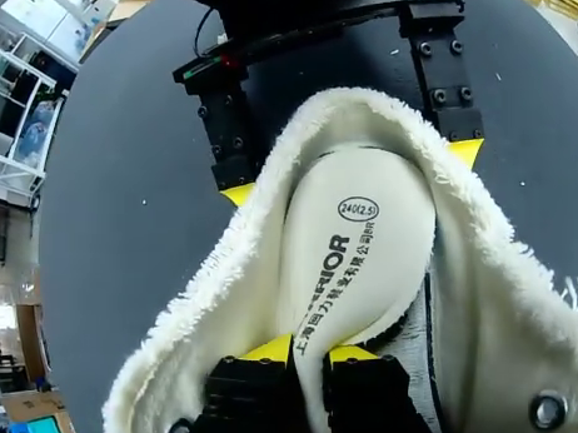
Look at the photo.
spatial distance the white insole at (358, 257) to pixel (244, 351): 6 centimetres
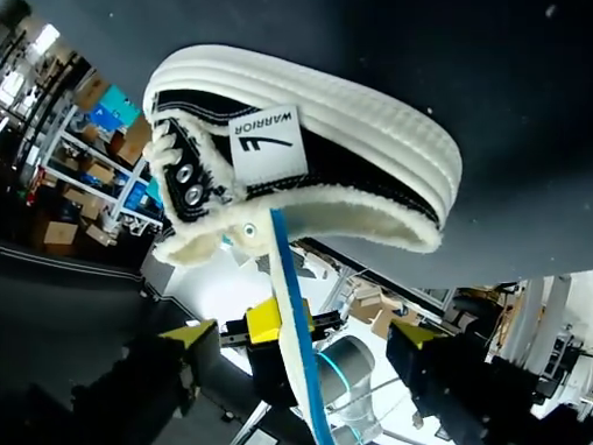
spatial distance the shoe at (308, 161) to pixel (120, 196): 321 centimetres
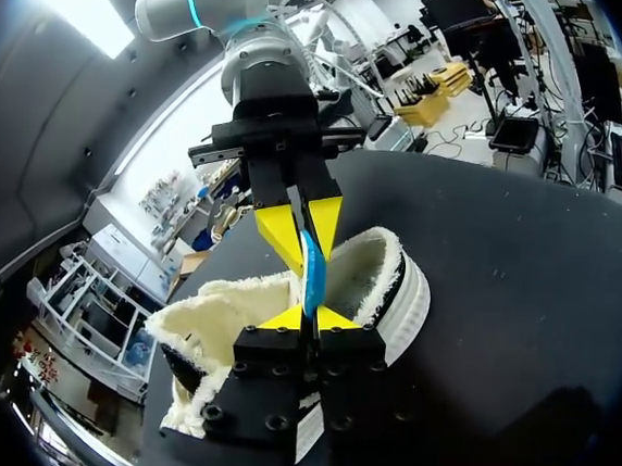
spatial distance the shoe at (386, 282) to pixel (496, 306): 8 centimetres
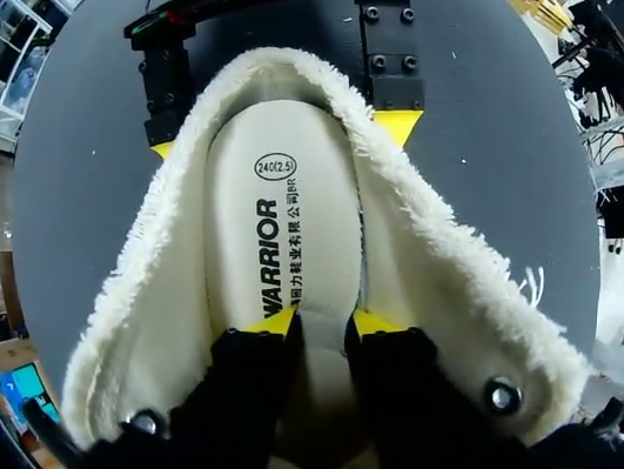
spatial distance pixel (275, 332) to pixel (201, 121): 8 centimetres
